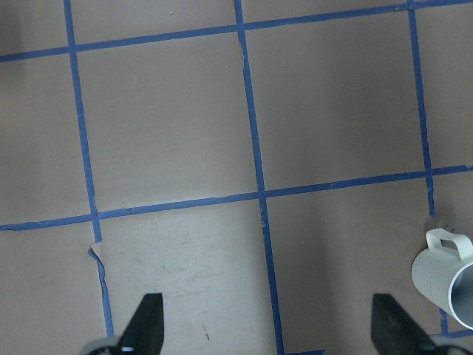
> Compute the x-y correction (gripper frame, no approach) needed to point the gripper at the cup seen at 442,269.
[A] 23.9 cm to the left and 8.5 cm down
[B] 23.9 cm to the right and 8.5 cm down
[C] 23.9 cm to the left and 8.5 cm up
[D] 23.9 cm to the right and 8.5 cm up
[B]
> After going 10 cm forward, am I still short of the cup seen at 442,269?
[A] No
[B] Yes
[B]
